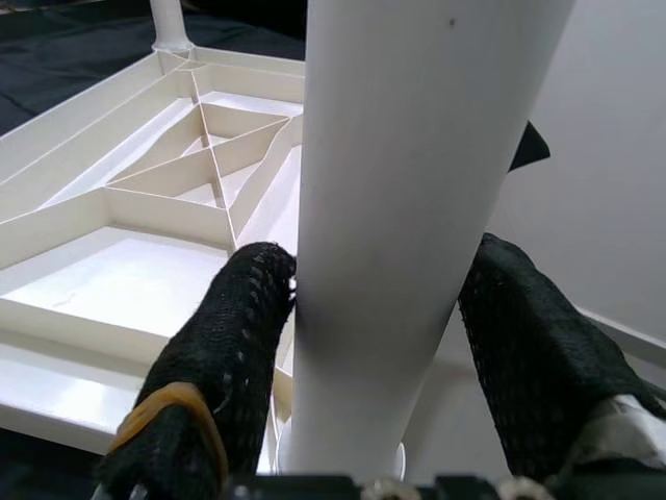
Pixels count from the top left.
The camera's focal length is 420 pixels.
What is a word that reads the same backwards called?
It is called a palindrome.
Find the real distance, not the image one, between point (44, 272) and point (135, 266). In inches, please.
2.0 in
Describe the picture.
Two black-wrapped gripper fingers are on either side of a thick white leg of an upturned white table with a ribbed underside.
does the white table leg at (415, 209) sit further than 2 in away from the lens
yep
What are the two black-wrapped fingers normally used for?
They are used for gripping and holding objects.
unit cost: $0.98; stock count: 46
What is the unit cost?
The unit cost is $0.98.
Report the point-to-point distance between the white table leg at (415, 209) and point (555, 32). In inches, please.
1.2 in
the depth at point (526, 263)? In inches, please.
3.2 in
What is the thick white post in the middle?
A table leg
